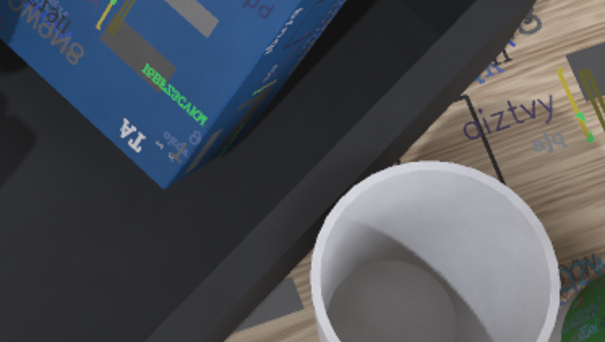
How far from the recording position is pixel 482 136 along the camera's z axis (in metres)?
0.524

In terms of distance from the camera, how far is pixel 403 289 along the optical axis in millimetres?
500

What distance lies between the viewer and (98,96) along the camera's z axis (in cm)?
45.8

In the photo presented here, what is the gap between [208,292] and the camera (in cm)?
42.0

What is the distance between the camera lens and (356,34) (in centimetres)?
52.8

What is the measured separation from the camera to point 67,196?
0.498 meters

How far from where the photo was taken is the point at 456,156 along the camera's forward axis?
0.521m
